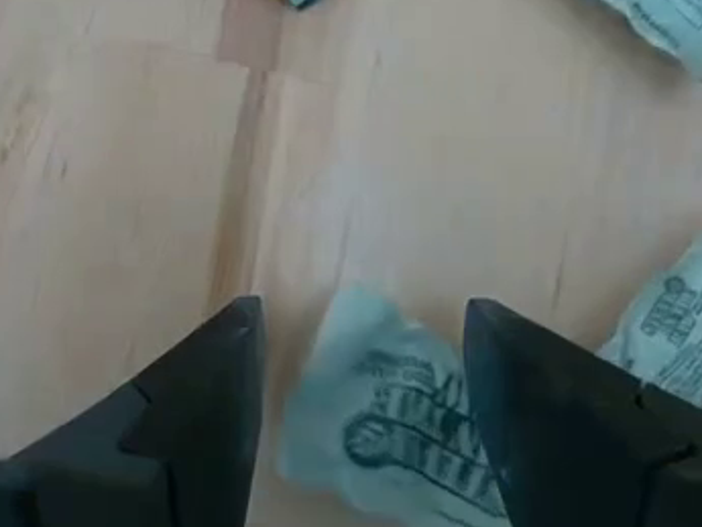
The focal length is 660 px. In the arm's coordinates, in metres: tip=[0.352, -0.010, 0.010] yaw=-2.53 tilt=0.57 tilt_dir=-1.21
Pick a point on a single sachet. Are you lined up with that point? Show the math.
Single sachet: at (385, 430)
Spot straight below the gripper: (367, 326)
Gap right in the picture ≈ 0.003 m
Gap up in the picture ≈ -0.017 m
Picture right, in the arm's axes = (cos(yaw), sin(yaw)) = (cos(-2.53), sin(-2.53)) = (-0.819, -0.574)
Picture up, in the arm's axes = (-sin(yaw), cos(yaw)) = (0.574, -0.819)
Move = gap right × picture right + gap up × picture up = 0.003 × (-0.819, -0.574) + (-0.017) × (0.574, -0.819) = (-0.012, 0.012) m
Target = tip + move = (0.352, -0.010) + (-0.012, 0.012) = (0.340, 0.002) m
Distance to move = √((-0.012)² + 0.012²) = 0.017 m
Lined up (within 0.02 m)? 0.017 < 0.02, so yes
